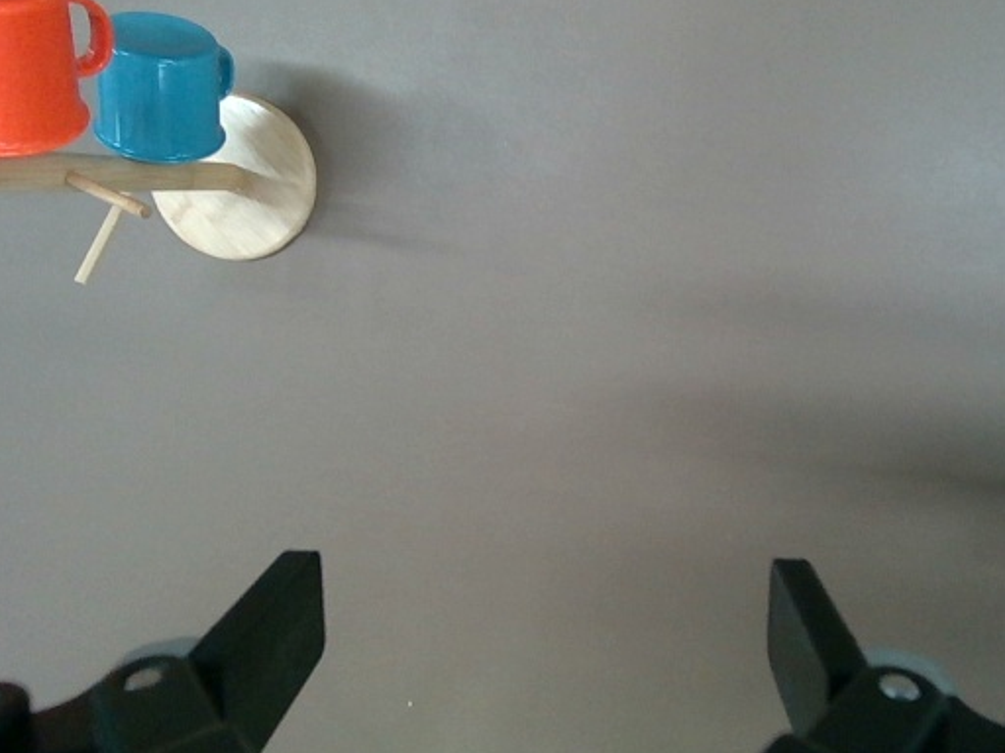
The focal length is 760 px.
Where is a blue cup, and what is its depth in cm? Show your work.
Position in the image: (167, 75)
Edges: (154, 161), (174, 15)
Size in the image = √((174 - 154)² + (161 - 15)²) = 147 px
Actual size ≈ 9.0 cm
Distance = focal length × actual size / size in the image = 760 × 9.0 / 147 = 46.5 cm
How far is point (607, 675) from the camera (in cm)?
67.6
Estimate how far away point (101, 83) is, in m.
0.445
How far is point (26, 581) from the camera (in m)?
0.670
